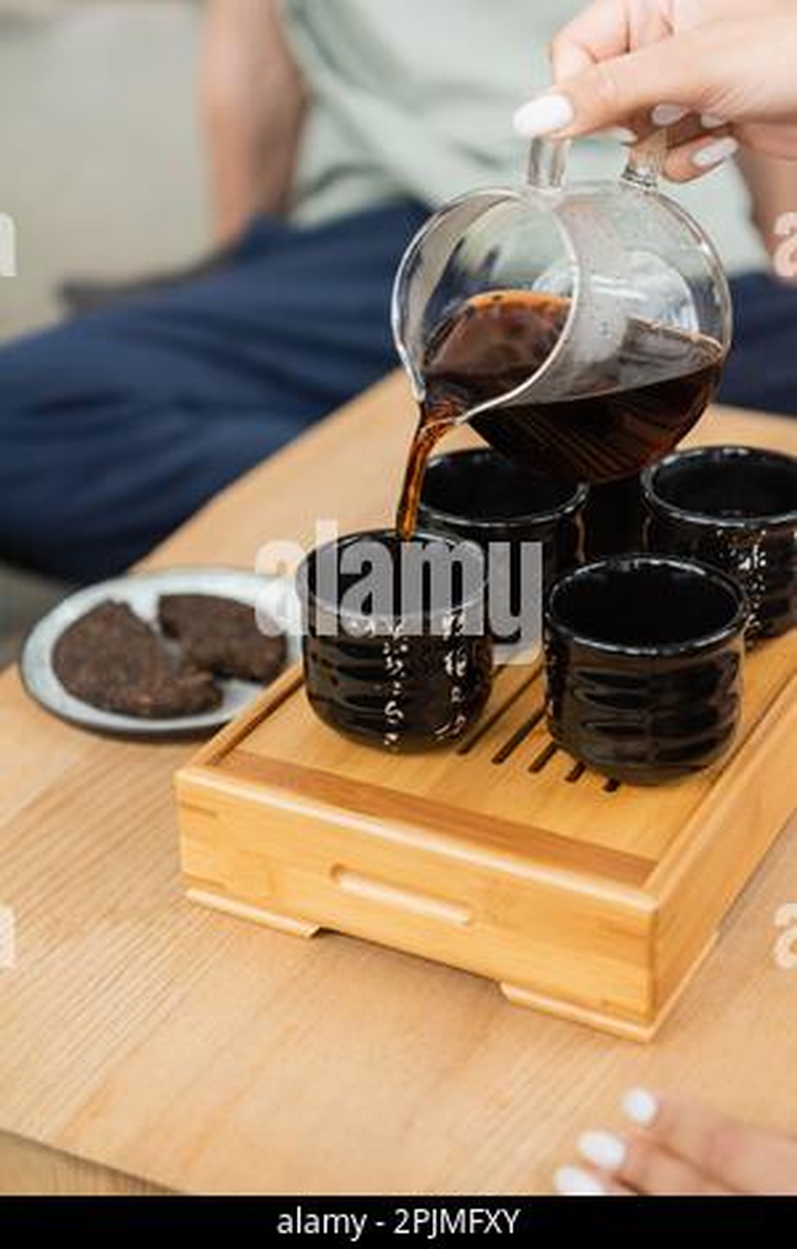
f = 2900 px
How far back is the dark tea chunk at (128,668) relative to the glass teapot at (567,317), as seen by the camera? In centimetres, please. Approximately 16.0 cm
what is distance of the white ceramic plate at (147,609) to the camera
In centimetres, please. Approximately 116.8 cm
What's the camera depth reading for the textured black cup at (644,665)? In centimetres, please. Approximately 93.3 cm
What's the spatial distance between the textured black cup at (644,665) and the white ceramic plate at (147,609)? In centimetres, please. Approximately 29.6 cm
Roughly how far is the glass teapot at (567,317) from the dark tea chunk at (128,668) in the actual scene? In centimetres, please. Approximately 25.3 cm
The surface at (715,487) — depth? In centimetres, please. Approximately 107.5 cm
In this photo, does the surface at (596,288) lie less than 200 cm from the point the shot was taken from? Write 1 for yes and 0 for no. 1
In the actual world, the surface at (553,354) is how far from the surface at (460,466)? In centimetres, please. Approximately 13.9 cm
